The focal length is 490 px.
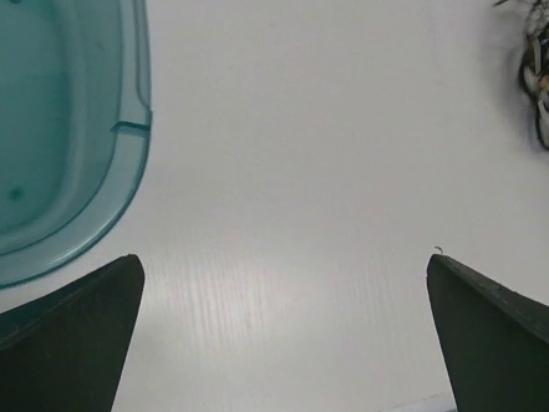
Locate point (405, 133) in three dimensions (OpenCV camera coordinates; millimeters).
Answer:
(113, -62, 419)

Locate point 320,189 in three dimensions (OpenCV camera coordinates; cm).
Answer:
(3.5, -1.2, 37.4)

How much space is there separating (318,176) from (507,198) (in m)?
0.201

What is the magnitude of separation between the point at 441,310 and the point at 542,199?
1.311 feet

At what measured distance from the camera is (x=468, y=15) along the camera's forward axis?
0.486 m

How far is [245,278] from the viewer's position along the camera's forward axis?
337mm

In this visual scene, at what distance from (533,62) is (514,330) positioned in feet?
1.556

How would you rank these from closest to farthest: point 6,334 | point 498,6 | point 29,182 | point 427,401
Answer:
point 6,334
point 29,182
point 427,401
point 498,6

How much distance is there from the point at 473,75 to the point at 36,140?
0.389 metres

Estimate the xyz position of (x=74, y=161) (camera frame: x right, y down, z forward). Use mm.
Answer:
(-124, -28, 305)

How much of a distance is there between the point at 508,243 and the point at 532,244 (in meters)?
0.032

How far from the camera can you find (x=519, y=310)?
0.313 feet

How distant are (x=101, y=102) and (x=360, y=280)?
221 mm

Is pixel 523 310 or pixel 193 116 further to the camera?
pixel 193 116

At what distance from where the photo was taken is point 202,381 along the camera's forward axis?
312mm

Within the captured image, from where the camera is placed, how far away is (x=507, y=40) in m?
0.503

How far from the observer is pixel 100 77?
286 millimetres

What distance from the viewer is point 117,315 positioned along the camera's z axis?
12.9 cm

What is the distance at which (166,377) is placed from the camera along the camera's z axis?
304 millimetres

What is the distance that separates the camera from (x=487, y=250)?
1.404 feet

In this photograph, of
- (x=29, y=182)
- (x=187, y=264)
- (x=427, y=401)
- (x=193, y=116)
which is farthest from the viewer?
(x=427, y=401)

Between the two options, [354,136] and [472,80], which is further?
[472,80]

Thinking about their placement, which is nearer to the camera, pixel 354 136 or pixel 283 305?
pixel 283 305
